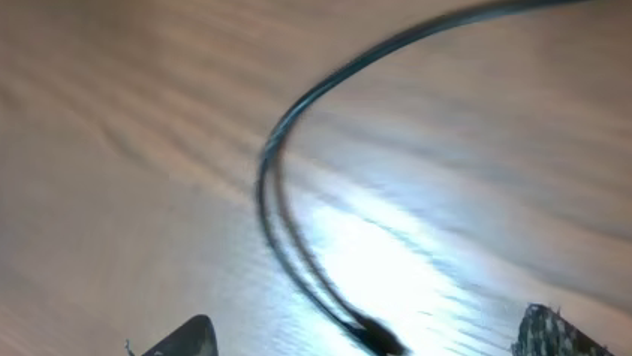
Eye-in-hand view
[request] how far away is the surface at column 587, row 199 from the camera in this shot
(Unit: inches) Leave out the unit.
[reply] 6.5
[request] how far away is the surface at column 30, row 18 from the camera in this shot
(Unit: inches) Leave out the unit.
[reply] 10.4
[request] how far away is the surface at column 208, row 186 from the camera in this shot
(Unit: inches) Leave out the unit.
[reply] 9.4
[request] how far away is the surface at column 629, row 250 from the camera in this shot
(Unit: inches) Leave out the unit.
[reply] 6.4
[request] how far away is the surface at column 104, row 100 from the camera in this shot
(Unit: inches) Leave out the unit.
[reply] 10.1
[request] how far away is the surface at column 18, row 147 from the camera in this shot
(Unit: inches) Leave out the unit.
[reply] 11.6
